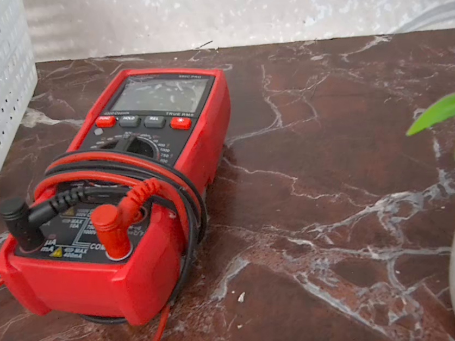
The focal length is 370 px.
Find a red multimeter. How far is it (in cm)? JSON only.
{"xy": [86, 259], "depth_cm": 15.4}
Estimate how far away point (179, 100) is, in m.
0.236
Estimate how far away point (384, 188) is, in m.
0.241
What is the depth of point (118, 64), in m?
0.376
